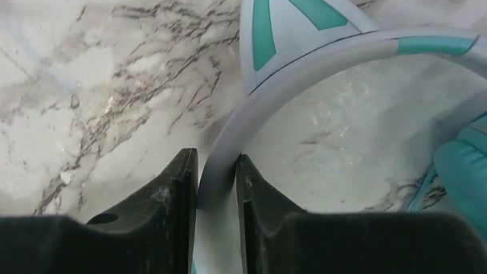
> Direction check: does moving the teal headphones at (304,34) to the ear cup at (460,159) mean going left or right in the image?
[a] left
[b] right
[b]
> The ear cup at (460,159) won't move. To reach it, does the teal headphones at (304,34) go up or down in the image?
[a] up
[b] down
[b]
